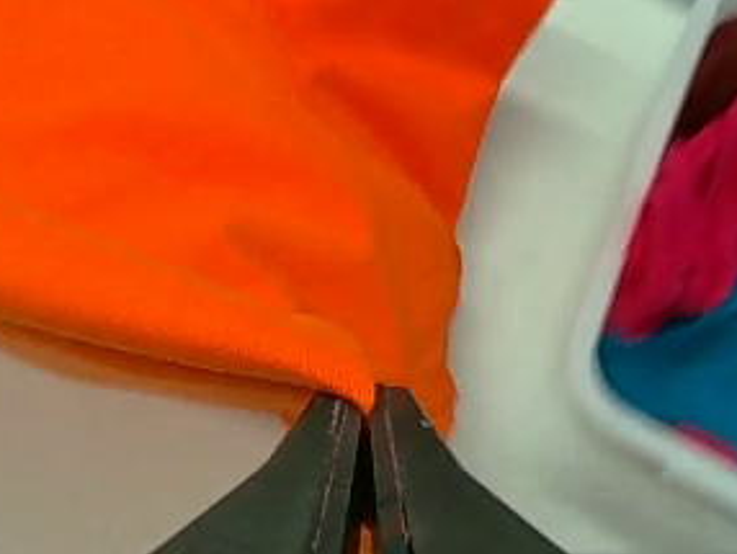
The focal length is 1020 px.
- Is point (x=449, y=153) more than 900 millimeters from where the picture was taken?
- No.
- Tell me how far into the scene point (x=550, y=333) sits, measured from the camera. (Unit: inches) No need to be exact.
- 23 inches.
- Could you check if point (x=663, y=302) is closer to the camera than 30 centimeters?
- No.
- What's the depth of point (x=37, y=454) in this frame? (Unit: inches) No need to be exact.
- 20 inches.
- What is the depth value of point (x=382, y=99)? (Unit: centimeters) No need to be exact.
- 52 centimeters.
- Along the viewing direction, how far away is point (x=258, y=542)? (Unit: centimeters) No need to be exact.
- 9 centimeters.
